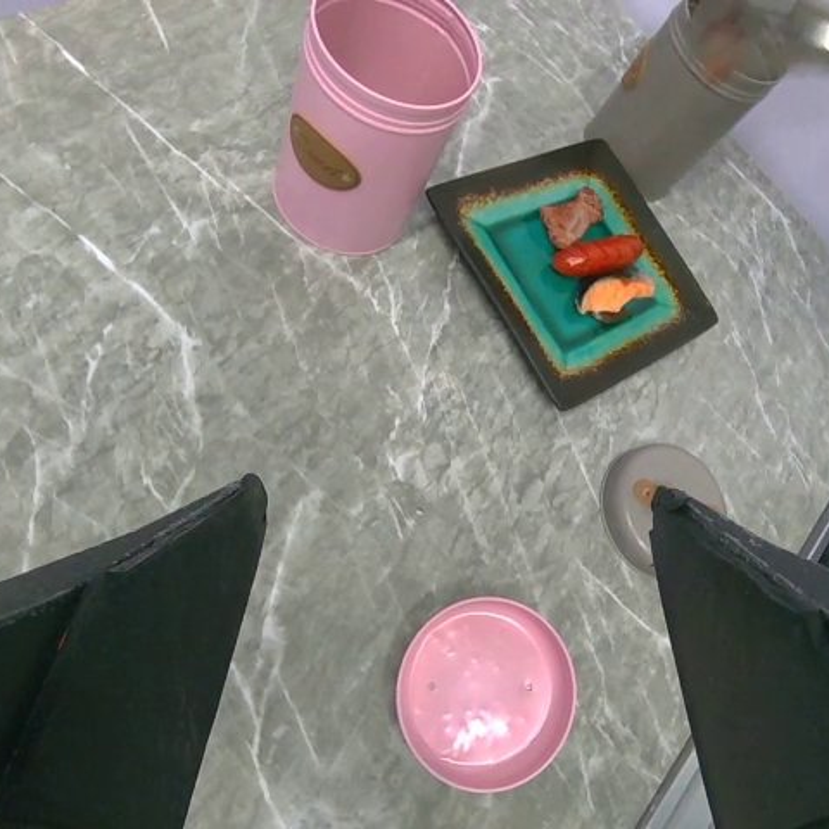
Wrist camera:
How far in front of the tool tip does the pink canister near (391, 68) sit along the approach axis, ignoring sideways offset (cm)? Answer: ~39.8 cm
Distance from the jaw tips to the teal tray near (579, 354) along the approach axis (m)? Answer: ~0.310 m
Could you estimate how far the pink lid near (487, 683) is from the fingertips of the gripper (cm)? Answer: ~32.1 cm
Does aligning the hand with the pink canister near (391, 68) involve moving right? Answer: no
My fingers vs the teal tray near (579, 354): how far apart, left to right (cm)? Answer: right 8.0 cm
